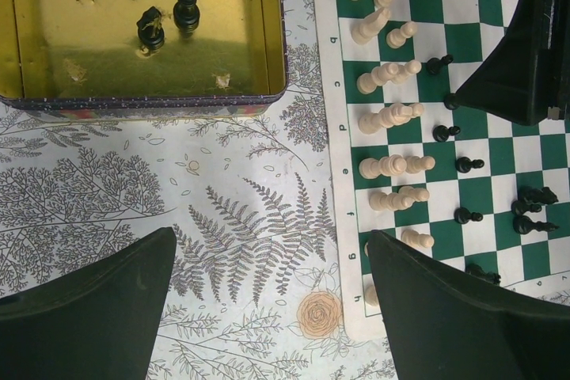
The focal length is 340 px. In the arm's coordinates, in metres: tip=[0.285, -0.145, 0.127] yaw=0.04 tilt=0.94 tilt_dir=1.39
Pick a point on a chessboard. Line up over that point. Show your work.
Chessboard: pixel (545, 154)
Going straight down, the gripper lands at: (230, 222)
Gap right in the image ~ 0.330 m
Gap up in the image ~ 0.066 m
Image right, in the arm's axes = (cos(yaw), sin(yaw)) = (cos(0.04), sin(0.04)) = (0.999, 0.040)
Image up, in the arm's axes = (-sin(yaw), cos(yaw)) = (-0.040, 0.999)
Move = gap right * image right + gap up * image up = 0.330 * (0.999, 0.040) + 0.066 * (-0.040, 0.999) = (0.327, 0.079) m
Goal = tip + move = (0.285, -0.145) + (0.327, 0.079) = (0.612, -0.066) m
Length of the move = sqrt(0.327**2 + 0.079**2) = 0.336 m
Lined up before moving (within 0.02 m)? 0.336 >= 0.02, so no
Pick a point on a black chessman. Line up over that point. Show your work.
Black chessman: pixel (465, 164)
Going straight down, the gripper lands at: (230, 222)
Gap right in the image ~ 0.217 m
Gap up in the image ~ 0.051 m
Image right, in the arm's axes = (cos(yaw), sin(yaw)) = (cos(0.04), sin(0.04)) = (0.999, 0.040)
Image up, in the arm's axes = (-sin(yaw), cos(yaw)) = (-0.040, 0.999)
Move = gap right * image right + gap up * image up = 0.217 * (0.999, 0.040) + 0.051 * (-0.040, 0.999) = (0.215, 0.060) m
Goal = tip + move = (0.285, -0.145) + (0.215, 0.060) = (0.500, -0.085) m
Length of the move = sqrt(0.215**2 + 0.060**2) = 0.223 m
Lined up before moving (within 0.02 m)? 0.223 >= 0.02, so no
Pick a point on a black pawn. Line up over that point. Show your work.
Black pawn: pixel (442, 132)
Going straight down, the gripper lands at: (230, 222)
Gap right in the image ~ 0.191 m
Gap up in the image ~ 0.079 m
Image right, in the arm's axes = (cos(yaw), sin(yaw)) = (cos(0.04), sin(0.04)) = (0.999, 0.040)
Image up, in the arm's axes = (-sin(yaw), cos(yaw)) = (-0.040, 0.999)
Move = gap right * image right + gap up * image up = 0.191 * (0.999, 0.040) + 0.079 * (-0.040, 0.999) = (0.188, 0.087) m
Goal = tip + move = (0.285, -0.145) + (0.188, 0.087) = (0.473, -0.058) m
Length of the move = sqrt(0.188**2 + 0.087**2) = 0.207 m
Lined up before moving (within 0.02 m)? 0.207 >= 0.02, so no
